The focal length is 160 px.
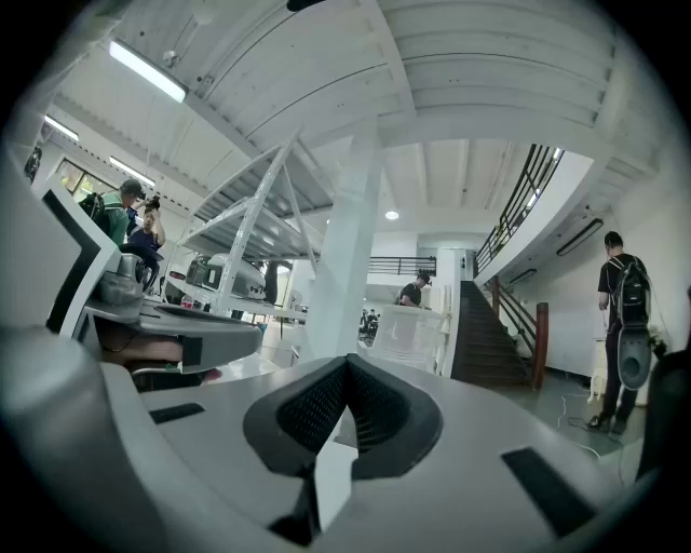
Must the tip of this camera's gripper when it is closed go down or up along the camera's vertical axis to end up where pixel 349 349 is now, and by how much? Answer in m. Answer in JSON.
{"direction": "down", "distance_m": 0.348}

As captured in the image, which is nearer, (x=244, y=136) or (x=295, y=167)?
(x=295, y=167)

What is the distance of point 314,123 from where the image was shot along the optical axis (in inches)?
51.89

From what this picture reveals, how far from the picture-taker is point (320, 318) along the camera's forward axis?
79.8 centimetres

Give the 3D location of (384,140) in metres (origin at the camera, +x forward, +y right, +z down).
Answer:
(1.219, 0.345, -1.217)

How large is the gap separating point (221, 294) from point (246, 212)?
0.327 metres

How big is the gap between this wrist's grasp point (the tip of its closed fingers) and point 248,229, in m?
0.608

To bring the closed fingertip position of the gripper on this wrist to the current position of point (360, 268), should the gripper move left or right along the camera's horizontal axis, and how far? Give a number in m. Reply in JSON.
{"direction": "right", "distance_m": 0.080}

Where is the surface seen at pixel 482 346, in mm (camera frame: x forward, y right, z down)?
(2309, 2434, 1285)

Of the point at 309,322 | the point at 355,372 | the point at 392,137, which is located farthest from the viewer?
the point at 392,137

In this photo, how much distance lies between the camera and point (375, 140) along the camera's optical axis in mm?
1080

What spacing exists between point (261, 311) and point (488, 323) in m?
4.061

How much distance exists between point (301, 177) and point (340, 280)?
0.707 m

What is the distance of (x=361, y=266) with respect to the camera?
2.986ft

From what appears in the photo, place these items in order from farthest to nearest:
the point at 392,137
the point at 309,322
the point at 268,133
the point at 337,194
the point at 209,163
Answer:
the point at 209,163 → the point at 268,133 → the point at 392,137 → the point at 337,194 → the point at 309,322

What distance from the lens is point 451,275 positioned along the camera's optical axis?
2.320m

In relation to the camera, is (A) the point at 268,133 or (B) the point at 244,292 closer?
(B) the point at 244,292

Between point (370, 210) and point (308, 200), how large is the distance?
504mm

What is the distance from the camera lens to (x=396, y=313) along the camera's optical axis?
3.231ft

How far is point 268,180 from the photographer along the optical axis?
59.2 centimetres

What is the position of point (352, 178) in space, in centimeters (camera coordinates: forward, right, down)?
(99.4, 3.7, -64.0)

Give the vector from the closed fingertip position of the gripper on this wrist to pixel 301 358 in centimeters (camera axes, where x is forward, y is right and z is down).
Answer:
(66.6, -22.5, 37.5)

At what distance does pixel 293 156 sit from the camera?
0.765m

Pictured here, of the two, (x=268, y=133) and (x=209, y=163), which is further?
(x=209, y=163)

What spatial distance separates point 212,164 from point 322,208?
2.472 metres

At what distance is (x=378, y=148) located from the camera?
44.66 inches

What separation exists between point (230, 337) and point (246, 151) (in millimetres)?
2467
